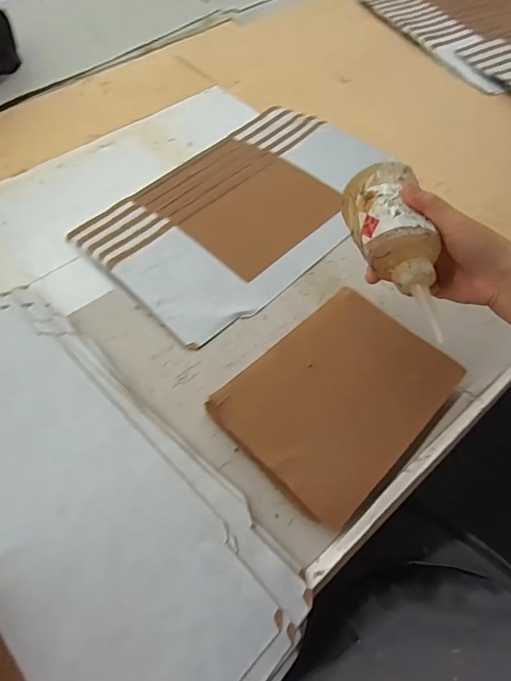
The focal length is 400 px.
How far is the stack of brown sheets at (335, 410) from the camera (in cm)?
39.6
